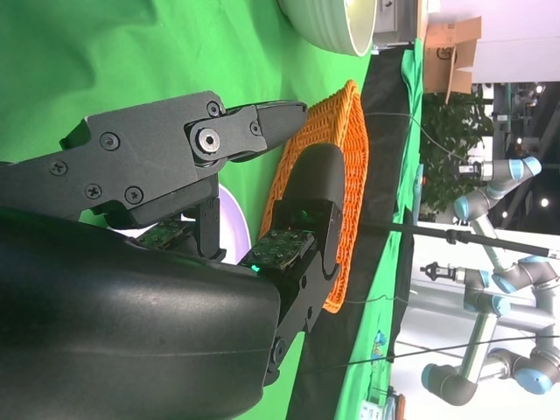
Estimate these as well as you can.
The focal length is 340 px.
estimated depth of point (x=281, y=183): 45 centimetres
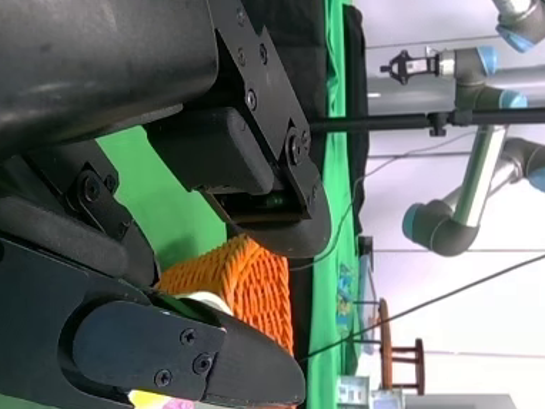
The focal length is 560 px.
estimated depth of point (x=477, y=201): 154 centimetres
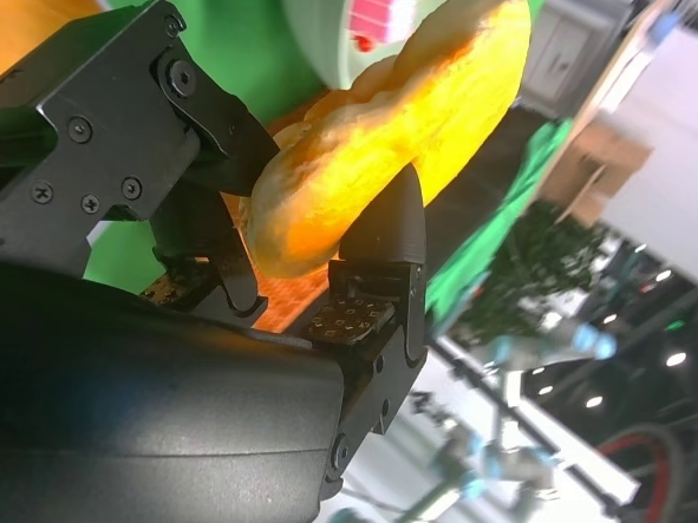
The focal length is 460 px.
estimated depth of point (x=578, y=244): 517 centimetres
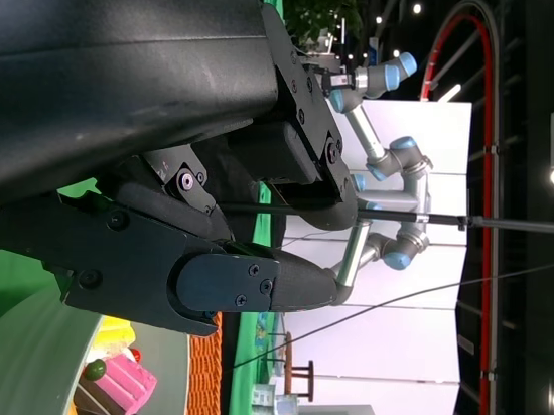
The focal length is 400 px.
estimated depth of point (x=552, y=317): 358 centimetres
